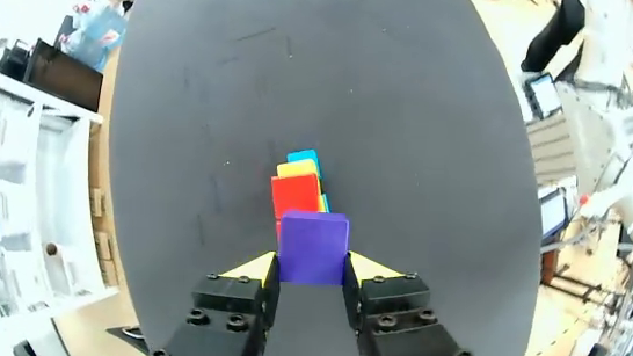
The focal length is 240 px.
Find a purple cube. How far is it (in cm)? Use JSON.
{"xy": [313, 241], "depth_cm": 10.7}
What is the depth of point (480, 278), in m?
0.249
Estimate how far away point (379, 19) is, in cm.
30.8
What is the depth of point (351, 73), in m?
0.300
